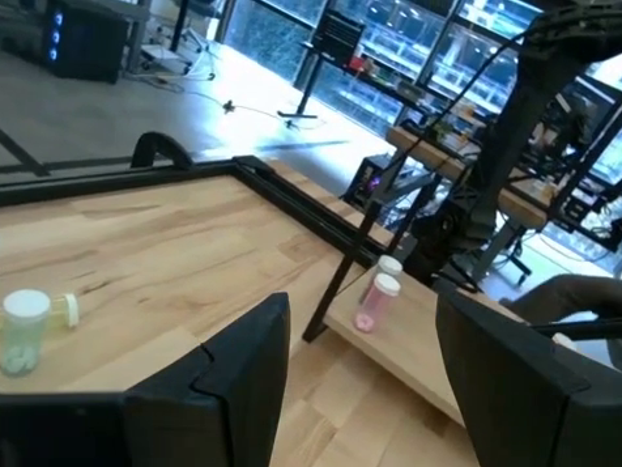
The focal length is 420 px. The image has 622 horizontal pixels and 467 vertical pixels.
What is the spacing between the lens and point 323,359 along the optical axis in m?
0.451

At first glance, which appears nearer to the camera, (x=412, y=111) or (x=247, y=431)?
(x=247, y=431)

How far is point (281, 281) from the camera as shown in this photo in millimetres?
541

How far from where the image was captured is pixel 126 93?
323.4cm

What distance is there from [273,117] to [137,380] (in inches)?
159.86

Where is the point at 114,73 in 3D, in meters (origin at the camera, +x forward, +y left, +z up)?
(3.271, 1.497, 1.216)

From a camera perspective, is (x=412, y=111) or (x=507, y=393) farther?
(x=412, y=111)

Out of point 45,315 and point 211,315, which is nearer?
point 45,315

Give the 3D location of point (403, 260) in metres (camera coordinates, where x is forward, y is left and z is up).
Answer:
(0.646, -0.142, -0.042)

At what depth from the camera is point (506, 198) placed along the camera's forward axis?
1.653m

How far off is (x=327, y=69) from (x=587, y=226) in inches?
120.37

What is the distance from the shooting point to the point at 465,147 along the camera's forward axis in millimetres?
2171

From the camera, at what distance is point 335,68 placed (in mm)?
4353

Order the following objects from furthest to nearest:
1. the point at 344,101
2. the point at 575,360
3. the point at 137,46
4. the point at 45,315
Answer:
the point at 344,101
the point at 137,46
the point at 45,315
the point at 575,360

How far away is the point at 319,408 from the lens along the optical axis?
15.43 inches

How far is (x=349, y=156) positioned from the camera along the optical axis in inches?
162.36

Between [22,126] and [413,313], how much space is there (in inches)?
97.72

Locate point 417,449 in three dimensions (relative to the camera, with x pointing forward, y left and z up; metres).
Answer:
(0.397, -0.102, -0.206)

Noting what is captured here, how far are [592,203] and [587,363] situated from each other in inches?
105.73

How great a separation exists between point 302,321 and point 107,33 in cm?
332.9

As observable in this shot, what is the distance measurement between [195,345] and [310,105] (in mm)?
4424

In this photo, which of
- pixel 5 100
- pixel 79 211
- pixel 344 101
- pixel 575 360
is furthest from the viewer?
pixel 344 101

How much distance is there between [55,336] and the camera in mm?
345
